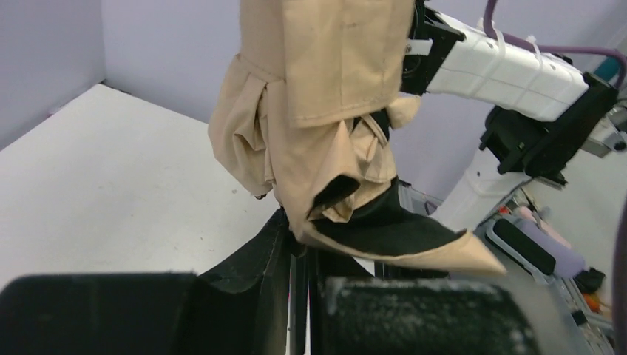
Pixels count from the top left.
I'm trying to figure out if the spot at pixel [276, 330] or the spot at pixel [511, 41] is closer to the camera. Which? spot at pixel [276, 330]
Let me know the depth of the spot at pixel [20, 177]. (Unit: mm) 516
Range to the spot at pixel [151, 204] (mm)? 569
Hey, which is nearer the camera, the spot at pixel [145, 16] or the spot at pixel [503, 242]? spot at pixel [145, 16]
